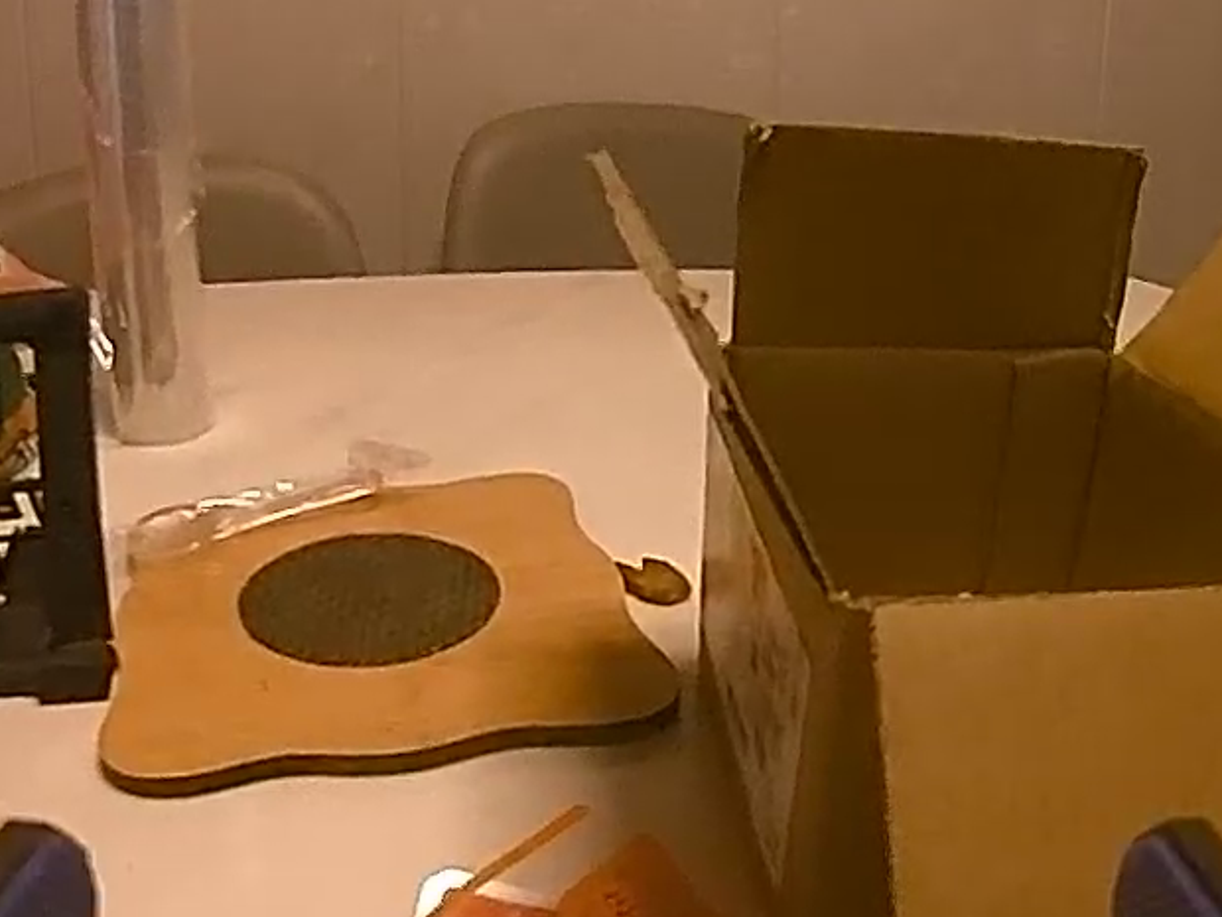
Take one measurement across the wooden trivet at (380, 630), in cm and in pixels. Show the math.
Real size ≈ 18.1 cm
Endpoints: (118, 673), (626, 591)
Apparent size = sqrt((626 - 118)^2 + (673 - 591)^2) = 515 px
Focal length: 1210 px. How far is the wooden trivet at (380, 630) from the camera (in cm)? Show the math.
Distance from the camera = focal length * real size / apparent size = 1210 * 18.1 / 515 = 42.5 cm
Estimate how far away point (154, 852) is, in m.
0.310
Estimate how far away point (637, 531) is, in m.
0.496
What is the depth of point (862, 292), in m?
0.358
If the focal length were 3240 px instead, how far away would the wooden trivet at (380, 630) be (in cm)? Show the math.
Distance from the camera = focal length * real size / apparent size = 3240 * 18.1 / 515 = 113.9 cm
